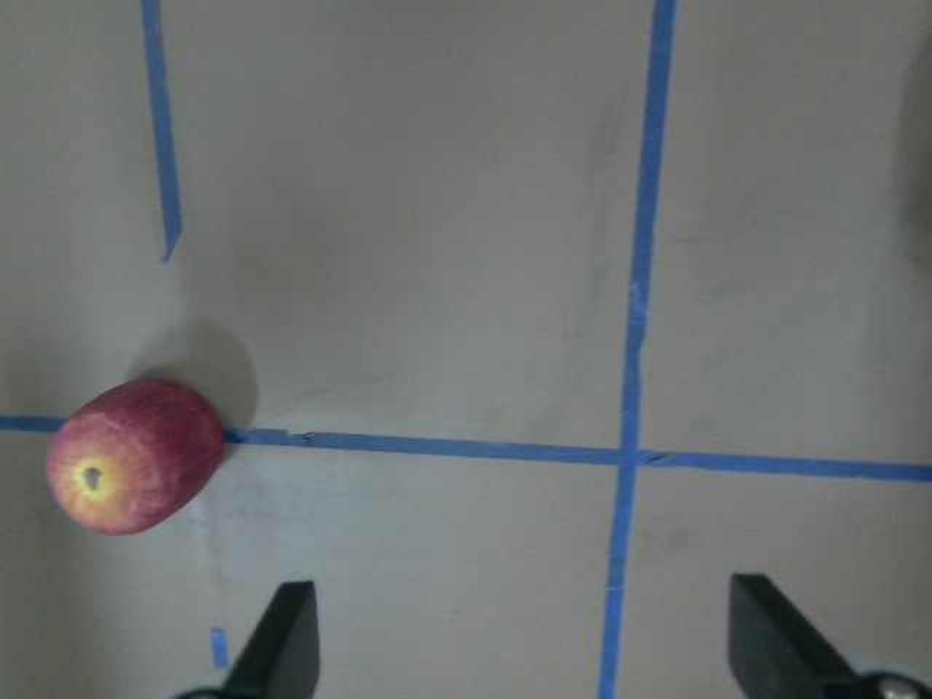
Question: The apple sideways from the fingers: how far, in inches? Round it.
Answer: 7 to the left

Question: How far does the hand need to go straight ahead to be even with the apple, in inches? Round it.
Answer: 7

